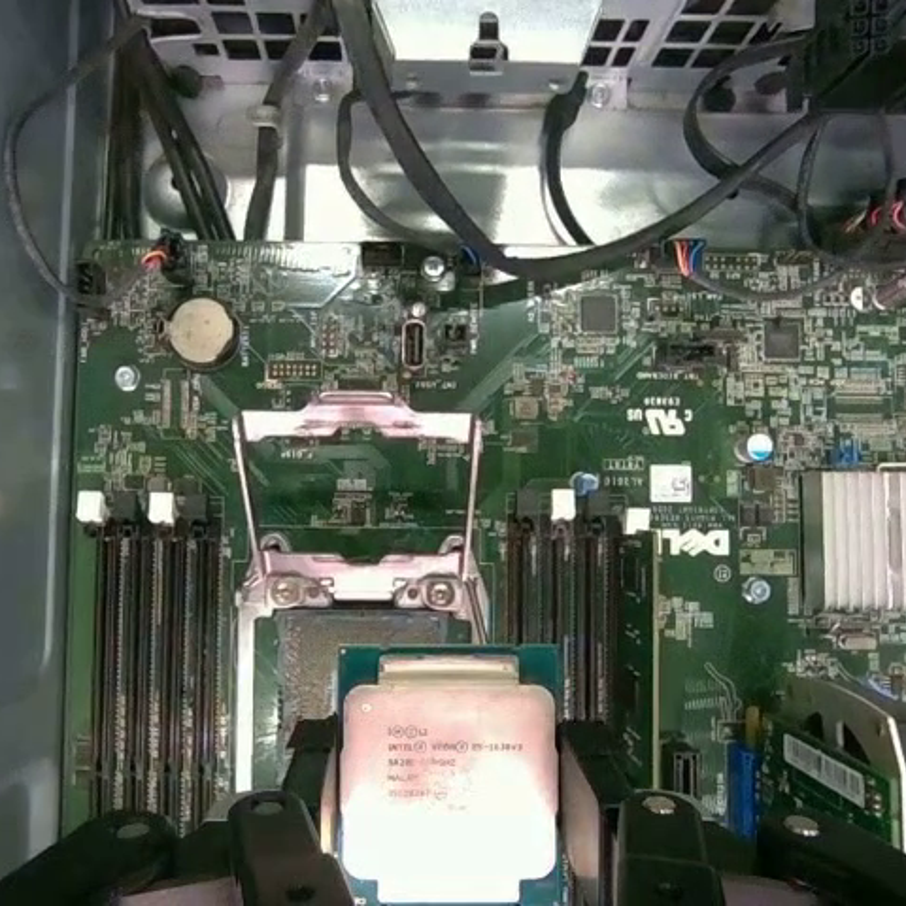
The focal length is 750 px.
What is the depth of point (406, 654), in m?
0.153
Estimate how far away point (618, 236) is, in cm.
25.0
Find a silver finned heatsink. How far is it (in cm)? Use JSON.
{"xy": [886, 533], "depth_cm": 22.3}
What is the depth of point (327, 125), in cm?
25.2
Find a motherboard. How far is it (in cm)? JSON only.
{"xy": [731, 467], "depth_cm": 23.3}
